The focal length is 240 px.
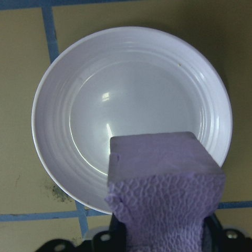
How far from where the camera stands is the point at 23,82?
0.26 meters

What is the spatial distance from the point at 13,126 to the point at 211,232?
0.24 meters

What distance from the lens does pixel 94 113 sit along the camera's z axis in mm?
261

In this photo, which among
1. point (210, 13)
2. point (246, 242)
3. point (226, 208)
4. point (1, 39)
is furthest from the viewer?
point (226, 208)

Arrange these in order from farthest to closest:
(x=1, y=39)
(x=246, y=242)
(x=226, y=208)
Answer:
(x=226, y=208) > (x=1, y=39) > (x=246, y=242)

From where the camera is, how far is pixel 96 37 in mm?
216

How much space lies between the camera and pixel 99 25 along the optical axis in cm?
23.7

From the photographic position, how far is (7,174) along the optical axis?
0.972 feet

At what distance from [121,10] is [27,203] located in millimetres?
249

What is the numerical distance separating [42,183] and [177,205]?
21.8 centimetres

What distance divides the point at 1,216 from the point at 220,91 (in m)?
0.30

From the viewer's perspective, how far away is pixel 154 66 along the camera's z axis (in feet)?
0.79

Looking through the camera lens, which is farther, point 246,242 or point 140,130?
point 140,130

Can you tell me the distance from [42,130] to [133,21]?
142 millimetres

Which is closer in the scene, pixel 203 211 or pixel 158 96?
pixel 203 211

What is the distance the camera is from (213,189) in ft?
0.39

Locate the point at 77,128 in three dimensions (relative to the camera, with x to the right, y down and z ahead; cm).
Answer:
(-5.2, 0.3, 26.7)

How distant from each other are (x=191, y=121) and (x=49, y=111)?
148 millimetres

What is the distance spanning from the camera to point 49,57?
250 mm

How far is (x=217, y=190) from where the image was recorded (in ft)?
0.39

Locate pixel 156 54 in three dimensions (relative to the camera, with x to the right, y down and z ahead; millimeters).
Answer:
(30, -69, 233)

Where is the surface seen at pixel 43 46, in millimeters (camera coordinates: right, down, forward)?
(-81, -79, 247)

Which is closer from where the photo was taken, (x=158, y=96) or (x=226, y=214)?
(x=158, y=96)
